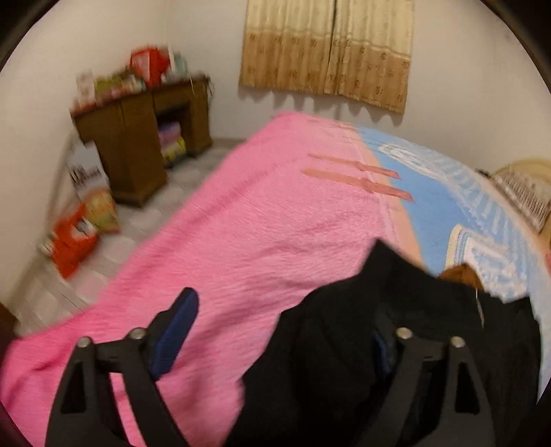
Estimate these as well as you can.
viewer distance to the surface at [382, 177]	0.4 metres
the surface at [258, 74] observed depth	1.4 metres
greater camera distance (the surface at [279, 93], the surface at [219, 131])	the surface at [219, 131]
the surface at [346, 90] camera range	1.3 metres
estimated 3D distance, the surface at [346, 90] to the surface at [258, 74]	0.7 metres
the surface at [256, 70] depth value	1.3 metres
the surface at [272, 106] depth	1.6 metres
